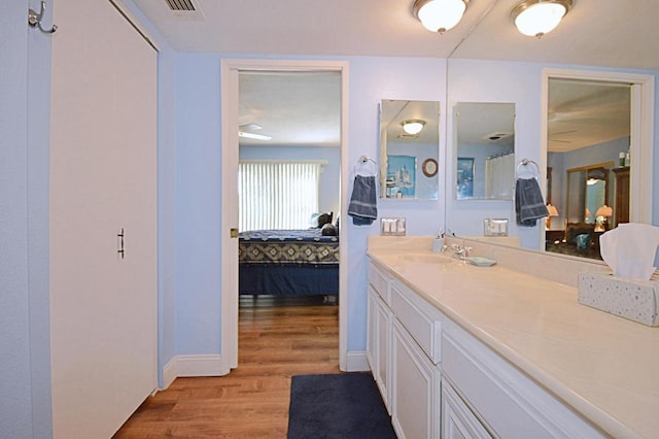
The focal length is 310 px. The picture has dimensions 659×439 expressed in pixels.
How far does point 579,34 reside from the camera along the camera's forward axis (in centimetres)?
122

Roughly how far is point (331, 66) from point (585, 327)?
6.80 feet

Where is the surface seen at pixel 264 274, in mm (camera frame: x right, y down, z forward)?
(-793, 668, 3791)

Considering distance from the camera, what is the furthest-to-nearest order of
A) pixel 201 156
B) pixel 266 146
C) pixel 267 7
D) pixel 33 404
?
pixel 266 146, pixel 201 156, pixel 267 7, pixel 33 404

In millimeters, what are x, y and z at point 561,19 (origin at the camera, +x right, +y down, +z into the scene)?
(954, -823, 1285)

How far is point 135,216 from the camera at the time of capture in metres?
1.73

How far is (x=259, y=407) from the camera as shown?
6.07 ft

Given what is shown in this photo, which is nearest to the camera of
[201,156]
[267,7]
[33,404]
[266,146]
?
[33,404]

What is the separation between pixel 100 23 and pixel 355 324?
2232 mm

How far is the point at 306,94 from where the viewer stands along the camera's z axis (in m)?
3.53

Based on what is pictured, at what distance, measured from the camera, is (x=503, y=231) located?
1.67m

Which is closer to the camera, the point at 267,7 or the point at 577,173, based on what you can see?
the point at 577,173

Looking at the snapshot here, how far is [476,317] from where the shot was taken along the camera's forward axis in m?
0.81

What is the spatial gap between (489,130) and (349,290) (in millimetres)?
1387

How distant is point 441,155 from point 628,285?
1.59m

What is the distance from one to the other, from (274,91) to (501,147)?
2.52 m

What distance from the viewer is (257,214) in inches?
267

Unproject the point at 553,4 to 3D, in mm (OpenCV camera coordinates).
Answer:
(939, -900, 1312)

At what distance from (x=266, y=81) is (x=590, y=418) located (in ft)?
11.0

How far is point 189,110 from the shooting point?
7.23 ft

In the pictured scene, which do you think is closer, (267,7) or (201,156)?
(267,7)

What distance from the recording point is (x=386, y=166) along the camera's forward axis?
7.39 feet

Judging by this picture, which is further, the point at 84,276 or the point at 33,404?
the point at 84,276
